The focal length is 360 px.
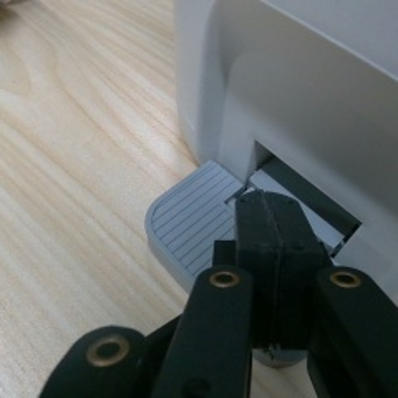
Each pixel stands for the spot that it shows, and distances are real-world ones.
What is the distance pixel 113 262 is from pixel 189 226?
27 mm

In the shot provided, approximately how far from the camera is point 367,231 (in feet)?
0.310

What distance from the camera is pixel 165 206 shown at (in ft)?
0.383

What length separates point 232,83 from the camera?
9.9 cm

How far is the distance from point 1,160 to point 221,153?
0.269ft

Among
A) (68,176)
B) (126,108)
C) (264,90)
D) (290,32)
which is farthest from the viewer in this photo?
(126,108)

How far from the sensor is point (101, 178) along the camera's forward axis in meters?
0.137

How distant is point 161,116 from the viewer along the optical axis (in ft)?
0.522

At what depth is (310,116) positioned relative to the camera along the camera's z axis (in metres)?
0.083

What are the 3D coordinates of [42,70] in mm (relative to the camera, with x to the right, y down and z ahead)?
(-72, -59, 172)

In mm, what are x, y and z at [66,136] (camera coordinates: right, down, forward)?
(-52, -25, 148)

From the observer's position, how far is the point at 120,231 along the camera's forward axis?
12.4cm

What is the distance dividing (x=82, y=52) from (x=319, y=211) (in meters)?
0.146

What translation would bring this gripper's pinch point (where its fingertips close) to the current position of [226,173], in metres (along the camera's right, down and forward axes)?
(-0.009, -0.017, 0.013)

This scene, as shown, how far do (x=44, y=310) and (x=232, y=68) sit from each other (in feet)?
0.283

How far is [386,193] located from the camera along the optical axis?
8.1 centimetres

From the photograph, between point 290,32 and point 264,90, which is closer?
point 290,32

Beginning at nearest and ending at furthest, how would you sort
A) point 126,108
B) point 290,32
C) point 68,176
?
1. point 290,32
2. point 68,176
3. point 126,108

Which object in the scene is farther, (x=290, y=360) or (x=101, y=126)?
(x=101, y=126)

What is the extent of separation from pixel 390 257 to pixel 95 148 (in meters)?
0.112

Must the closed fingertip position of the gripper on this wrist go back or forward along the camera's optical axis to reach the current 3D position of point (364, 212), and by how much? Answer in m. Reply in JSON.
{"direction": "back", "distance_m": 0.019}

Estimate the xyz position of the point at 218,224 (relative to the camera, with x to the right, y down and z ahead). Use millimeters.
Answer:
(6, 8, 113)

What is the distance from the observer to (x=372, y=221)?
91 mm

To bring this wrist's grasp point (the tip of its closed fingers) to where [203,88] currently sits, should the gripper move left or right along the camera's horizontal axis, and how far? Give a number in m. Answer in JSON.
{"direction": "left", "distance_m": 0.018}

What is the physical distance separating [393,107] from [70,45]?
0.553 ft

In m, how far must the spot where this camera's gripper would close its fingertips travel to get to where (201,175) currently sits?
0.028
